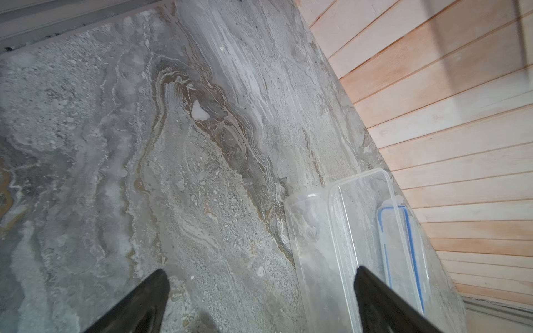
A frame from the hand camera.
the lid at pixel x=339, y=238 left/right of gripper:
Right.
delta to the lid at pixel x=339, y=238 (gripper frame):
Right 0.126 m, then down 0.141 m, then forward 0.161 m.
